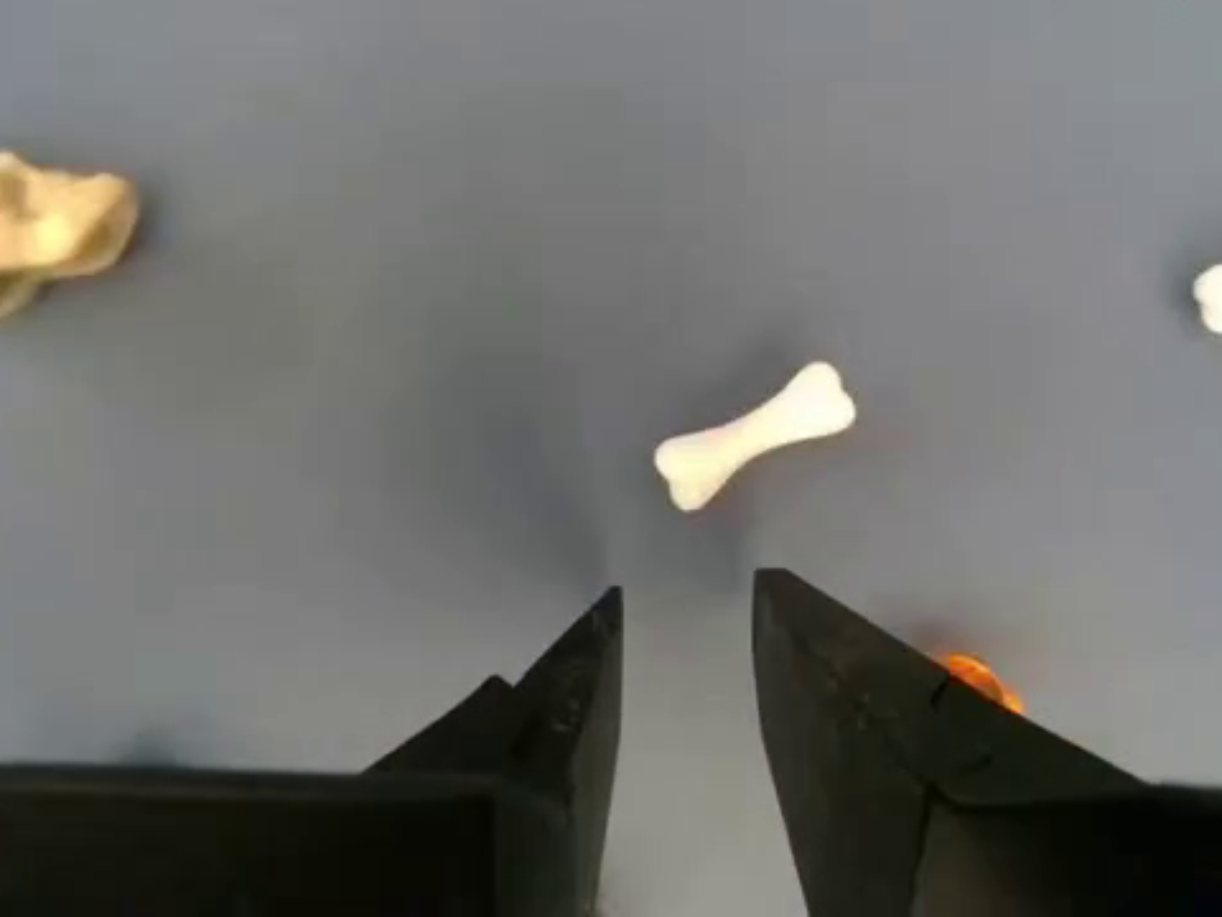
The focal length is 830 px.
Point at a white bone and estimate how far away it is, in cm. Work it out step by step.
Pixel: (757, 436)
Endpoints: (667, 483), (844, 388)
Apparent size = sqrt((844 - 667)^2 + (483 - 388)^2) = 201 px
Actual size: about 2.4 cm
Distance from the camera = focal length * actual size / apparent size = 830 * 2.4 / 201 = 9.9 cm
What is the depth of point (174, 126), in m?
0.083
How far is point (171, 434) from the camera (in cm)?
9.3
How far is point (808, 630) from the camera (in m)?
0.084
